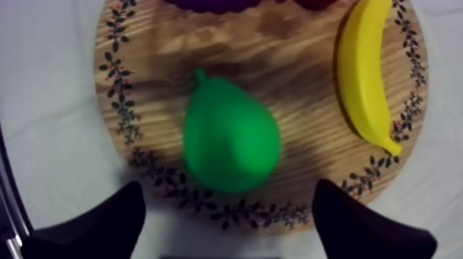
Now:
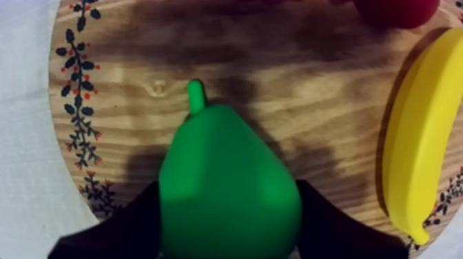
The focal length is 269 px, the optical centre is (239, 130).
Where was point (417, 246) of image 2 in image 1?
[396, 160]
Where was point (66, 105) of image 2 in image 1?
[112, 103]
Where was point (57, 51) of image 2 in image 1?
[100, 67]
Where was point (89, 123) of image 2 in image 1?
[132, 111]
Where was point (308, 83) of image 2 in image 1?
[274, 56]
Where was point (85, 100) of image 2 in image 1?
[126, 96]
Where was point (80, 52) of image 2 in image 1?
[118, 65]
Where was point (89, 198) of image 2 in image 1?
[138, 167]
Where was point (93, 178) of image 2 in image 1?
[139, 151]
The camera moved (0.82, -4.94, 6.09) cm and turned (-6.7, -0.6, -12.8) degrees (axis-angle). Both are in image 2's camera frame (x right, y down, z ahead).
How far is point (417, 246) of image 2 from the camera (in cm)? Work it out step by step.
In image 1: (396, 160)
Lens distortion: too large to triangulate
Depth ~ 14.4 cm
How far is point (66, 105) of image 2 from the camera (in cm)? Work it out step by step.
In image 1: (112, 103)
Lens distortion: too large to triangulate
Depth ~ 12.2 cm
